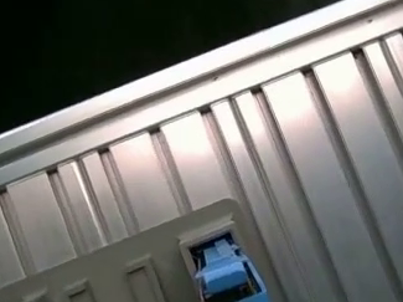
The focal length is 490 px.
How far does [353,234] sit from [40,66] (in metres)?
0.937

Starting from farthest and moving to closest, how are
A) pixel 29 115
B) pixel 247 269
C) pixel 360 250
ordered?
pixel 29 115 → pixel 360 250 → pixel 247 269

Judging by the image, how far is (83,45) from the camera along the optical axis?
3.658 ft

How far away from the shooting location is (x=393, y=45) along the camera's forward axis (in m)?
0.355

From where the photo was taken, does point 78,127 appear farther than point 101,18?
No

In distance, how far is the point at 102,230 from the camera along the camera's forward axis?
13.41 inches

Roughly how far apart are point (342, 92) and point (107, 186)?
0.180 m

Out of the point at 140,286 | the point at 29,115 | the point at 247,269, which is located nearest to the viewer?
the point at 247,269

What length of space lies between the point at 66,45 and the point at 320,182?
2.958 feet

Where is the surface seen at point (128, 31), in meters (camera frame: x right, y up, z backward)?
(-0.167, 0.271, -1.115)

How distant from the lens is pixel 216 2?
111.6 cm

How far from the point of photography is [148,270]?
1.062 feet

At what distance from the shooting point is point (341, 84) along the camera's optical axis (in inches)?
13.90

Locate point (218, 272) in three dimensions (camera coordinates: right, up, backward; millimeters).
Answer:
(7, -51, -207)

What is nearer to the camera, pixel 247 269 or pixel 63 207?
pixel 247 269

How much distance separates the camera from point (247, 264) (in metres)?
0.215

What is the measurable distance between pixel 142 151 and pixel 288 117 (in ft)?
0.349

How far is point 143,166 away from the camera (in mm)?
345

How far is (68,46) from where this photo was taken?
3.660ft

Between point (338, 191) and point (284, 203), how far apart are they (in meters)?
0.039

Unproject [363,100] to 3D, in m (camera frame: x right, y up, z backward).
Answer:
(0.116, 0.036, -0.353)

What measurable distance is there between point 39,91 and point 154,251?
873 millimetres

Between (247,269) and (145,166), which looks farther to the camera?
(145,166)
